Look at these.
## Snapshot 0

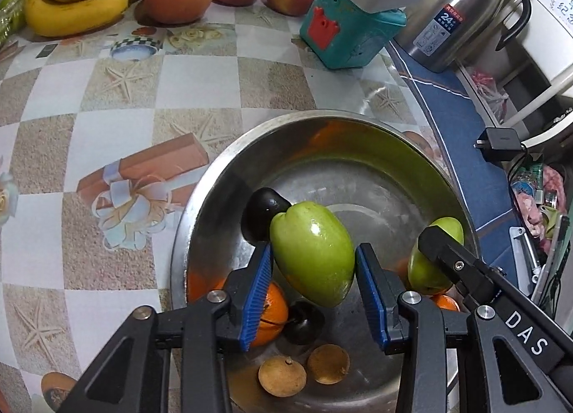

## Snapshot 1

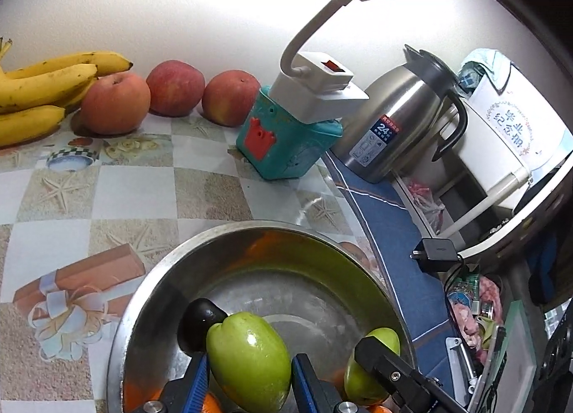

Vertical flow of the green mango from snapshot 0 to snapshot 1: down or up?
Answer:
down
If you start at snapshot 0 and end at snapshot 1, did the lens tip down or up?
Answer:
up
